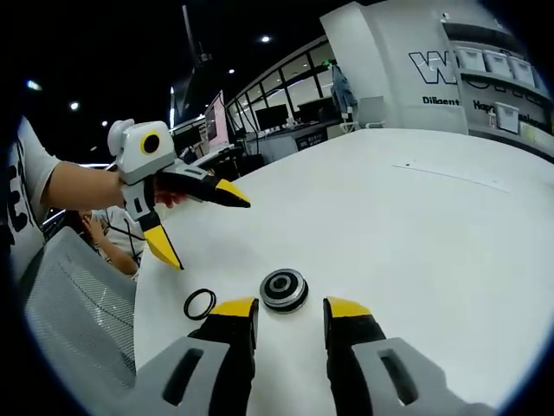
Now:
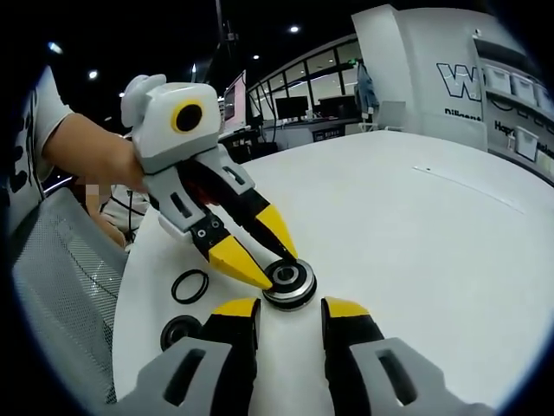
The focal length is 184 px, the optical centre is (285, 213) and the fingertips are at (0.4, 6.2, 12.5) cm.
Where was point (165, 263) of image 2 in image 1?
[174, 285]
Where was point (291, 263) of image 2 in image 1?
[284, 273]
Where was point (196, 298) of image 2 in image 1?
[206, 314]
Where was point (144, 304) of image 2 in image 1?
[158, 324]
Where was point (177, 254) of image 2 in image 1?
[184, 277]
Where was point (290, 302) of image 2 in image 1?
[286, 306]
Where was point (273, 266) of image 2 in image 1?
[270, 277]
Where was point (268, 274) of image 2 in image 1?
[265, 284]
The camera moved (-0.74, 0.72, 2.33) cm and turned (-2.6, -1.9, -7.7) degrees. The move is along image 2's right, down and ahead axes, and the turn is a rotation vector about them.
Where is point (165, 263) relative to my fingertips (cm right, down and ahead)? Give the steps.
Same point in image 1: (174, 285)
Lens distortion: too large to triangulate
Depth by eye ≈ 19.8 cm
Right of the camera ≈ -15.6 cm
Down from the camera ≈ 6.5 cm
From the fingertips = (right, down, depth) - fingertips = (-15.6, 6.5, 19.8) - (0.4, 6.2, 12.5) = (-16.0, 0.3, 7.3) cm
Is that point where the fingertips would close? no
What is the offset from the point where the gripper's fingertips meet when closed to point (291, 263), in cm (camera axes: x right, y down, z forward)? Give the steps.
Same point in image 1: (284, 273)
Lens distortion: small
With the camera's turn undone = (284, 273) rotated by (2.6, 1.9, 7.7) degrees = (283, 264)
Shift in x = 283 - 291 = -8 px, too small to triangulate
Depth by eye ≈ 14.1 cm
Right of the camera ≈ 0.5 cm
Down from the camera ≈ 4.0 cm
From the fingertips = (right, down, depth) - fingertips = (0.5, 4.0, 14.1) - (0.4, 6.2, 12.5) = (0.1, -2.2, 1.6) cm
Is that point where the fingertips would close? no
